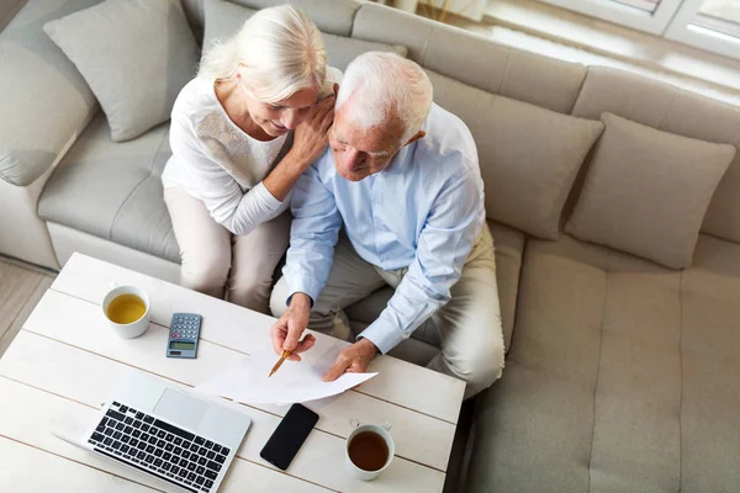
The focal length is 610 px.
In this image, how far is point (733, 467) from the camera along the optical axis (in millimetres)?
1665

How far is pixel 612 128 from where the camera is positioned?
1.86 m

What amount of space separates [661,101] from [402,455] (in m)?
1.35

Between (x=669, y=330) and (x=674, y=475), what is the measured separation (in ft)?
1.50

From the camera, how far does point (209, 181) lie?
1573mm

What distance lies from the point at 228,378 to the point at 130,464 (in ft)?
0.83

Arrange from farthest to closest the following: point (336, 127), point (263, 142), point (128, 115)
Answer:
1. point (128, 115)
2. point (263, 142)
3. point (336, 127)

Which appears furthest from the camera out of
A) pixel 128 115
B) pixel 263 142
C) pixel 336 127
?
pixel 128 115

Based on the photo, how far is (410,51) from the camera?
6.37ft

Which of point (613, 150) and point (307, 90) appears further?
point (613, 150)

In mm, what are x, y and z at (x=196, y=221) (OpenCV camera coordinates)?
(-491, -72, 1714)

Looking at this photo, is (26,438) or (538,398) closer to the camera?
(26,438)

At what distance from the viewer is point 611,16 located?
2.52m

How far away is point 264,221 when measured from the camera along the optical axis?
1.70 meters

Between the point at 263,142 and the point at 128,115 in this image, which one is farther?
the point at 128,115

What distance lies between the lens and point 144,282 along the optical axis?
1485 millimetres

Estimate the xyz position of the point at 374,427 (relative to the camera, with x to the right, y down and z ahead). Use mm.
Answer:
(9, 383, 1283)

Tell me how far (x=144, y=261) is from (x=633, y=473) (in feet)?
4.98

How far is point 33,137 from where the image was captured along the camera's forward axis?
1.68 metres

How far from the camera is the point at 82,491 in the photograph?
3.97ft

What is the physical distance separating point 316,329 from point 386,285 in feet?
0.87

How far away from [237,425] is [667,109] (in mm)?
1570

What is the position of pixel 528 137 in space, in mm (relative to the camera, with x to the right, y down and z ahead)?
(481, -331, 1837)
